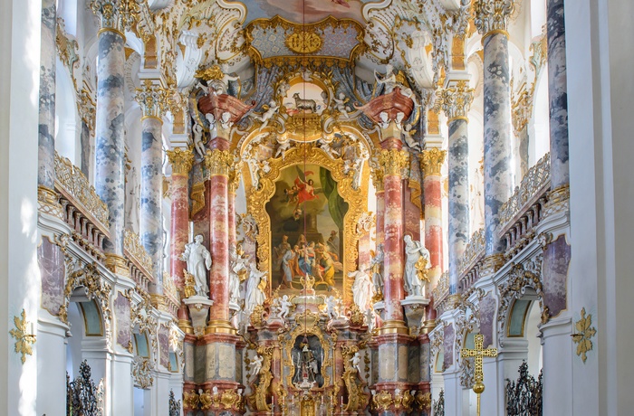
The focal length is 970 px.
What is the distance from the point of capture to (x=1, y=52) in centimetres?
1142

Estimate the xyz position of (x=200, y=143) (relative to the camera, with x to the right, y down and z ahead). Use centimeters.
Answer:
(-351, -195, 2930)

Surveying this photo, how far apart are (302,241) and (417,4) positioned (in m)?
10.00

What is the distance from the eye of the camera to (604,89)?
11039 millimetres

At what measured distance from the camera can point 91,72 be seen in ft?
79.2

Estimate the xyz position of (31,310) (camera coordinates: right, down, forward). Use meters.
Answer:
(-3.45, 1.24, 11.71)

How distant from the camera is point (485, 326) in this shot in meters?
17.7

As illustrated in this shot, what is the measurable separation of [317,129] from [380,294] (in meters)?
6.10

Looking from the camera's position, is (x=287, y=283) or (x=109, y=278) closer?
(x=109, y=278)

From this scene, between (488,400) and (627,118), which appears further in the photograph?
(488,400)

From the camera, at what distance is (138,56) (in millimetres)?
25828

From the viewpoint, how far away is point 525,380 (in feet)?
50.8

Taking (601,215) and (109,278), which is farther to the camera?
(109,278)

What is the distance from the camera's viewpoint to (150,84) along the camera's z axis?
2297cm

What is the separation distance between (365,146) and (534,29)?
9.84 m

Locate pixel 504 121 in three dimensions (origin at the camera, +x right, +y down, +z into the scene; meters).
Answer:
(3.54, -1.63, 18.31)

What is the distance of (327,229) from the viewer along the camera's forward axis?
32656 millimetres

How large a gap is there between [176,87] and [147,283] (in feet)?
20.8

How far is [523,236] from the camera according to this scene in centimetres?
1535

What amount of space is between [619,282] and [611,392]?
1172mm

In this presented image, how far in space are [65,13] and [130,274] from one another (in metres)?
7.34

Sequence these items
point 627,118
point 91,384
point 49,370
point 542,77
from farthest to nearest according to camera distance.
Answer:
point 542,77 → point 91,384 → point 49,370 → point 627,118

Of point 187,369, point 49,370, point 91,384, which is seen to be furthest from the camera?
point 187,369
